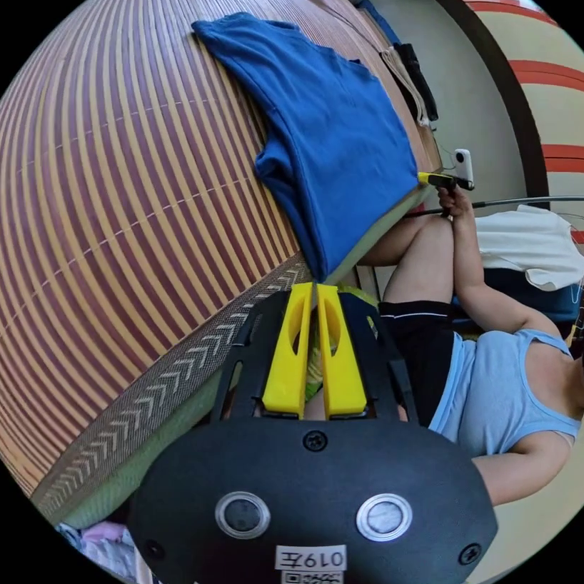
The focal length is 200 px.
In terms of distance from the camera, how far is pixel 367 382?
0.221ft

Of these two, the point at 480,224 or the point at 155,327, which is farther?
the point at 480,224

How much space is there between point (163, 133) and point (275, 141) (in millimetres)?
114

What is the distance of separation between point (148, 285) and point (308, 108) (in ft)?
0.960

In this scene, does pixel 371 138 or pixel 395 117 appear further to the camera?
pixel 395 117

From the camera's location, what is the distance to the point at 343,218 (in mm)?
262

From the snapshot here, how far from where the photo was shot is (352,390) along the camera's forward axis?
6.6 cm

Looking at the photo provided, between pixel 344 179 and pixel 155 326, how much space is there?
30.2 centimetres

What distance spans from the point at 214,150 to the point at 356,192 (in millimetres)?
228

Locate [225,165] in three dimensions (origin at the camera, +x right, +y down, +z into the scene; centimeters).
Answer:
(-6.7, -12.1, 16.7)

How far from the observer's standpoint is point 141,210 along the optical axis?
0.126 m

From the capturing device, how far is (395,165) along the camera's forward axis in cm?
43.0

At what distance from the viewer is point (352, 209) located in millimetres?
280

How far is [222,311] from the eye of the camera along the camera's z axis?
18.0 centimetres

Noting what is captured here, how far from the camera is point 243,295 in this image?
0.635 feet

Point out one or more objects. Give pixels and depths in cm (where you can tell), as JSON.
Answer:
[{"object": "blue t-shirt", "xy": [320, 131], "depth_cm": 22.5}, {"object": "person", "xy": [505, 395]}, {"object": "striped mat", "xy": [106, 188]}]

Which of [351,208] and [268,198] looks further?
[351,208]

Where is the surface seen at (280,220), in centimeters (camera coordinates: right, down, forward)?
(-1.4, -8.0, 21.7)
